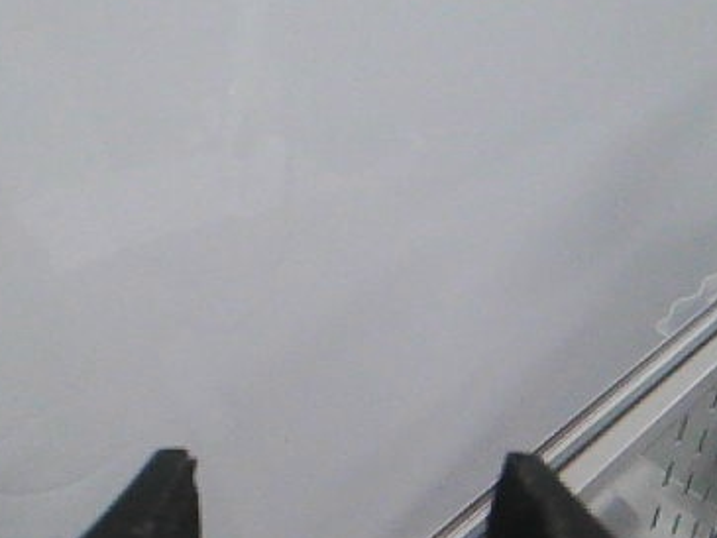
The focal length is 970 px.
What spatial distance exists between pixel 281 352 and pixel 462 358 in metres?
0.09

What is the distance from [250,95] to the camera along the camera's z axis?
0.21m

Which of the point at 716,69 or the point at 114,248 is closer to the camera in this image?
the point at 114,248

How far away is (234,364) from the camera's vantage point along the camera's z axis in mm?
246

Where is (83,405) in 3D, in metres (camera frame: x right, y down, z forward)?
(-0.061, 0.030, 0.215)

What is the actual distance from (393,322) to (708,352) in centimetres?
31.8

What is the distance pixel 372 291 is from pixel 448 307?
0.140 ft

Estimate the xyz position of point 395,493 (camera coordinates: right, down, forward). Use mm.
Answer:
(13, 79, 344)

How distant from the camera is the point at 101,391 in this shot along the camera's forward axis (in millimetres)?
217

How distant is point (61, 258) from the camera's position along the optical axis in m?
0.19

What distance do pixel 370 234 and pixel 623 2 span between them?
0.370 ft

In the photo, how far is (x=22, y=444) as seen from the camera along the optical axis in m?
0.21

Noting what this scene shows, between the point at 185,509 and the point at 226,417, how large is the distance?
0.522 ft

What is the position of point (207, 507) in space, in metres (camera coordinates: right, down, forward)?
(-0.041, 0.065, 0.267)

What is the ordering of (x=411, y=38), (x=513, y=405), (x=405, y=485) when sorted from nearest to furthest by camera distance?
1. (x=411, y=38)
2. (x=405, y=485)
3. (x=513, y=405)

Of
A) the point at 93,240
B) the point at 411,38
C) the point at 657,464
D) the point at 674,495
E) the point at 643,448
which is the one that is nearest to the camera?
the point at 93,240

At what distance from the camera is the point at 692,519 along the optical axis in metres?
0.72

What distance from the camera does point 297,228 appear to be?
23.8cm

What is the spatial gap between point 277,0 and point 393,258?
94 millimetres

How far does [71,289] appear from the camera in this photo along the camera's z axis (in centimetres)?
19.8

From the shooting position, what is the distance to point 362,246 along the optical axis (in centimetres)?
26.0

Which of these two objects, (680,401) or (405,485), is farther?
(680,401)
